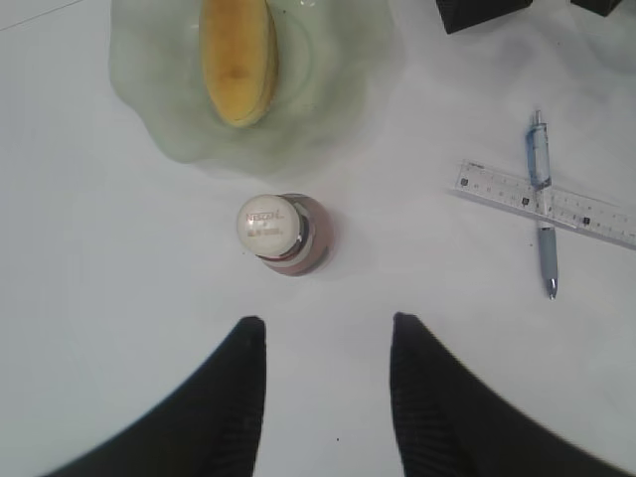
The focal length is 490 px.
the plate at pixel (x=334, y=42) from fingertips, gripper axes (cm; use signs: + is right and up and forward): [1, 7, 34]
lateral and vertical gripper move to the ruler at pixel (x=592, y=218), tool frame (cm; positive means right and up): [21, -6]
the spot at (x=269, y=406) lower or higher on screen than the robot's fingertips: lower
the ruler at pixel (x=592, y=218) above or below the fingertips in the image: above
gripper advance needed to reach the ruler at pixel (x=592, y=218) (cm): 26
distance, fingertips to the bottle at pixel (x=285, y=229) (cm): 13
